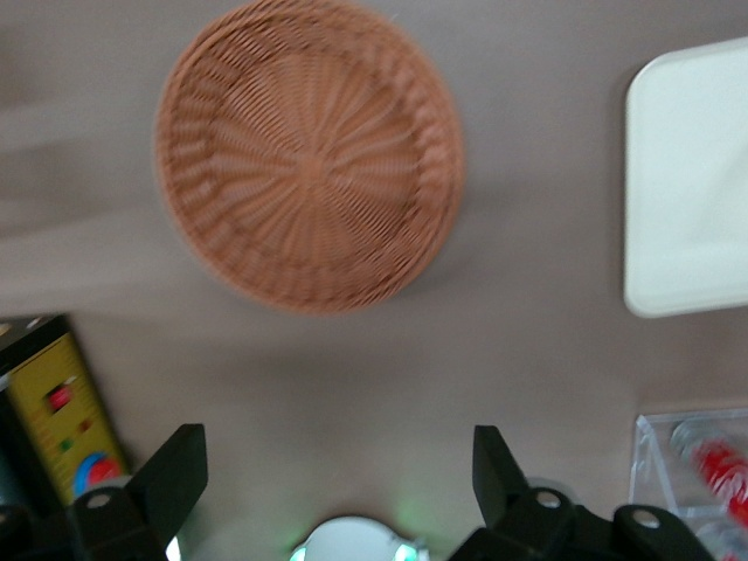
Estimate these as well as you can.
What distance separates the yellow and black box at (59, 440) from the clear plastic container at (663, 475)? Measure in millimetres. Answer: 735
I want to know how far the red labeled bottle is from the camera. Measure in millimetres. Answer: 491
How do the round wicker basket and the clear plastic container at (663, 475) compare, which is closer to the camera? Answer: round wicker basket
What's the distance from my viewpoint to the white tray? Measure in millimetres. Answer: 468
